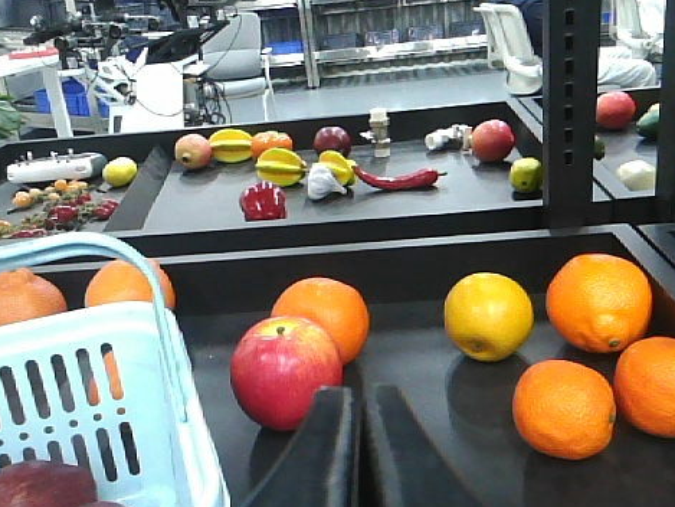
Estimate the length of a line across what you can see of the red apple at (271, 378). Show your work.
Physical span ≈ 9.2 cm
Opposite edges: (242, 408), (322, 329)
Apparent span = sqrt((322 - 242)^2 + (408 - 329)^2) = 112 px
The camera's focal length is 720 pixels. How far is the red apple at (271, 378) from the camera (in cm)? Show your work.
Depth = focal length * physical span / apparent span = 720 * 9.2 / 112 = 59.1 cm
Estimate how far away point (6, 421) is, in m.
0.50
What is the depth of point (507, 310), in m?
0.66
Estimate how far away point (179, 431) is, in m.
0.38
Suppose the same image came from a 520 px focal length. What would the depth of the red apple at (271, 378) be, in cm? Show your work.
Depth = focal length * physical span / apparent span = 520 * 9.2 / 112 = 42.7 cm
